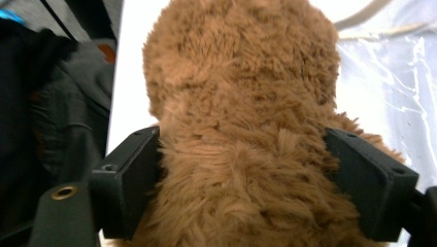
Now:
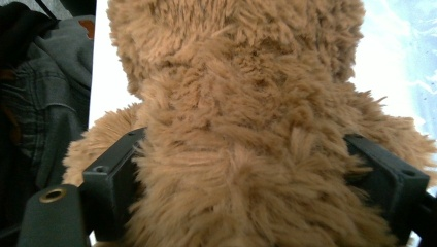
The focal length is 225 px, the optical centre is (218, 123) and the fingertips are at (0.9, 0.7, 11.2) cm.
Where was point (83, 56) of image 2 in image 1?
[101, 78]
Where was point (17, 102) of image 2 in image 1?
[42, 121]
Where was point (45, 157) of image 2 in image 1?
[63, 172]
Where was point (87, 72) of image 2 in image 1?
[103, 93]
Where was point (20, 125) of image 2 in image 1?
[44, 142]
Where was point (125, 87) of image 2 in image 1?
[146, 109]
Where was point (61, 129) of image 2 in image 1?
[79, 146]
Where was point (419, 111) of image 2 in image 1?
[389, 132]
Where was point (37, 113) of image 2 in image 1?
[58, 131]
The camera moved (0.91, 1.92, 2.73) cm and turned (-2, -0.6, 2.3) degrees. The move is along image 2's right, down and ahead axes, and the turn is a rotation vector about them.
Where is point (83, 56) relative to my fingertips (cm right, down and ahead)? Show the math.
Same point in image 1: (101, 78)
Lens distortion: small
Corrected for the turn = (101, 78) rotated by (2, 0.6, -2.3) degrees = (101, 75)
Shift in y = 75 - 56 = 19 px
Pixels from centre = 75 - 123 = -48 px
Depth = (focal length * move down - pixels from centre * move ahead) / shift = (225 * 1.92 - (-48) * 2.73) / 19 = (432 - (-131.04)) / 19 = 563.04 / 19 = 29.6 cm
Right of the camera ~ -17.9 cm
Down from the camera ~ -9.0 cm
From the fingertips = (right, down, depth) - fingertips = (-17.9, -9.0, 29.6) - (0.9, 0.7, 11.2) = (-18.8, -9.7, 18.4) cm
Would the fingertips close on that exact spot? no
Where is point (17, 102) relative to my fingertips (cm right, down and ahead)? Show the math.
Same point in image 1: (42, 121)
Lens distortion: small
Corrected for the turn = (42, 121) rotated by (2, 0.6, -2.3) degrees = (46, 120)
Shift in x = 46 - 17 = 29 px
Pixels from centre = 46 - 218 = -172 px
Depth = (focal length * move right - pixels from centre * move ahead) / shift = (225 * 0.91 - (-172) * 2.73) / 29 = (204.75 - (-469.56)) / 29 = 674.31 / 29 = 23.3 cm
Right of the camera ~ -21.1 cm
Down from the camera ~ -2.2 cm
From the fingertips = (right, down, depth) - fingertips = (-21.1, -2.2, 23.3) - (0.9, 0.7, 11.2) = (-22.0, -2.9, 12.1) cm
Would the fingertips close on that exact spot? no
